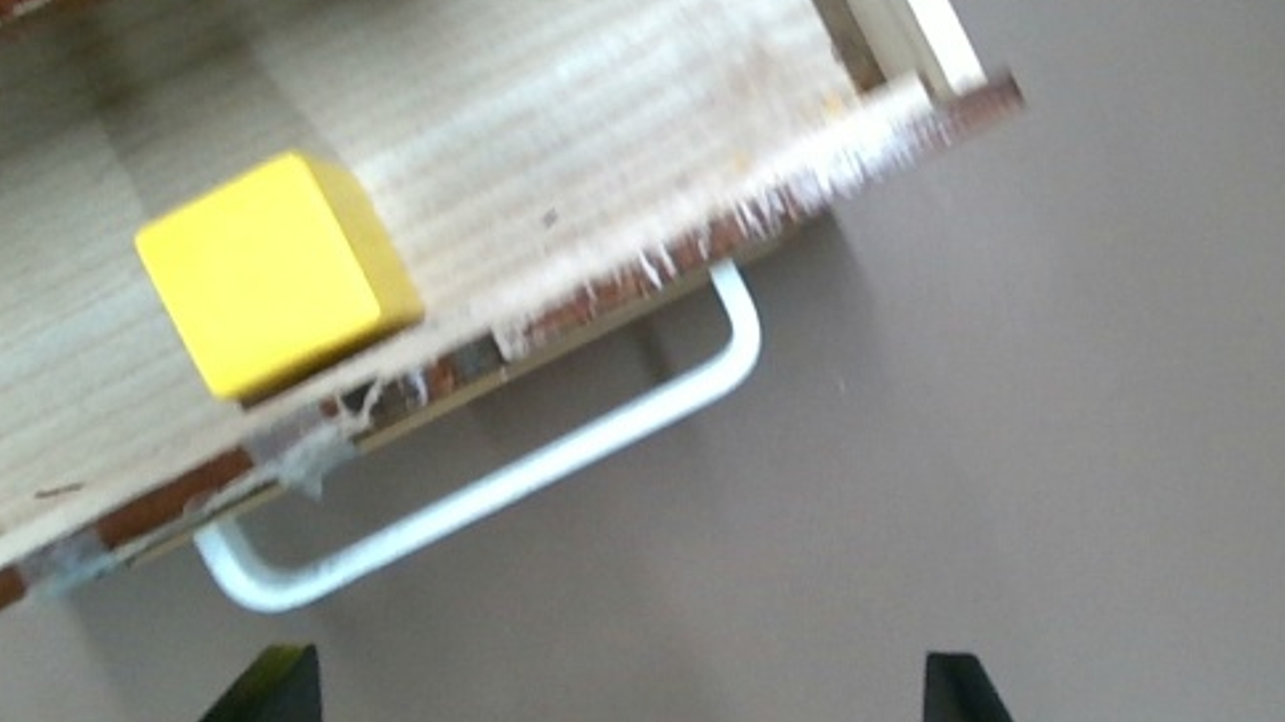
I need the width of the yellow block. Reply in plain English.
roughly 6.0 centimetres

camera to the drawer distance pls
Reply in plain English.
Roughly 31.5 centimetres from the viewpoint.

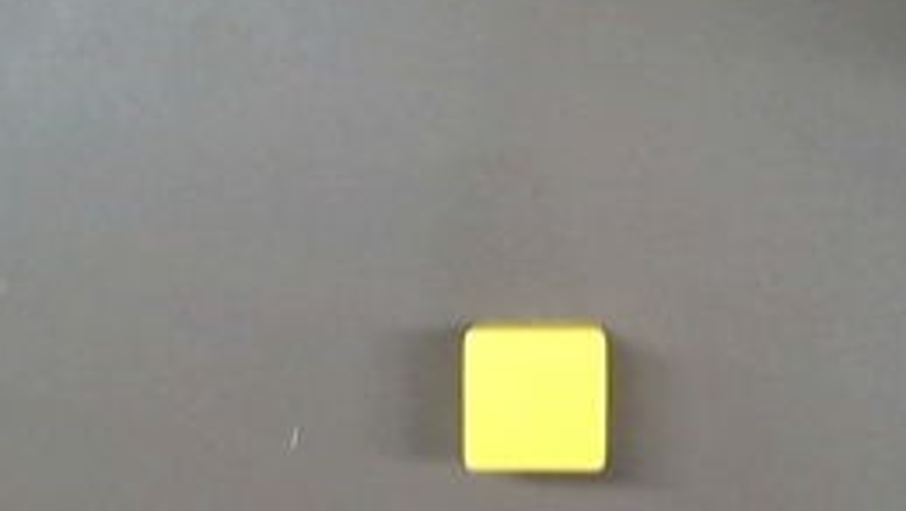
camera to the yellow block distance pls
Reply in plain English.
Roughly 47.5 centimetres from the viewpoint.

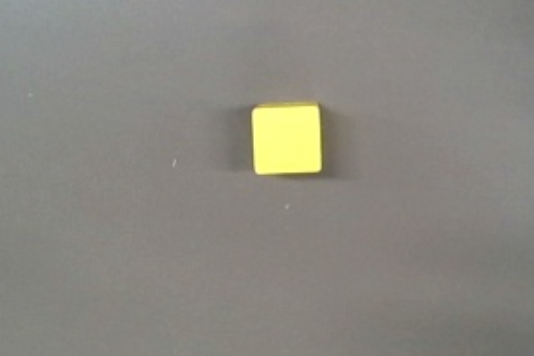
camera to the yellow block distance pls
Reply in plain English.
Roughly 51.8 centimetres from the viewpoint.

